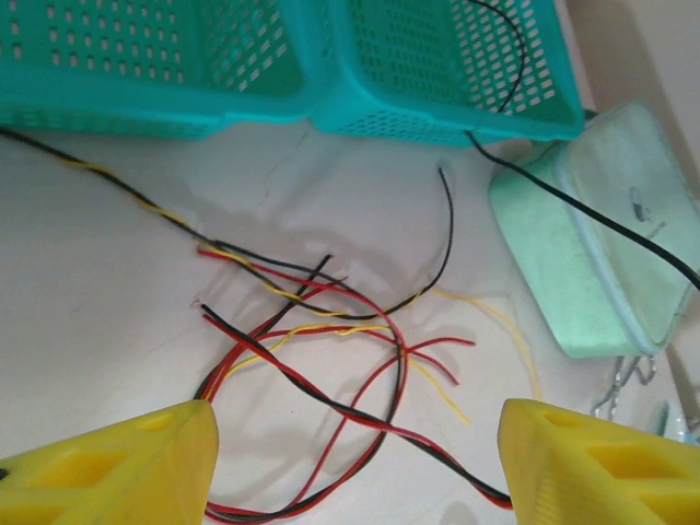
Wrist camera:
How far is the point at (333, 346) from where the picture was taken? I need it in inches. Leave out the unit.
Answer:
12.6
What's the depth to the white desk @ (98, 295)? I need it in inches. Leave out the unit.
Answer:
9.7
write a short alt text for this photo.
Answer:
a tabletop with loose wires, plastic baskets and a zippered pouch, seen from above a gripper.
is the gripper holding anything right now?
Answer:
no, its jaws are open and nothing is held between them.
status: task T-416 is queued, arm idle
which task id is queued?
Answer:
T-416
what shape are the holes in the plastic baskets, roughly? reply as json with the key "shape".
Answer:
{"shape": "rectangular"}
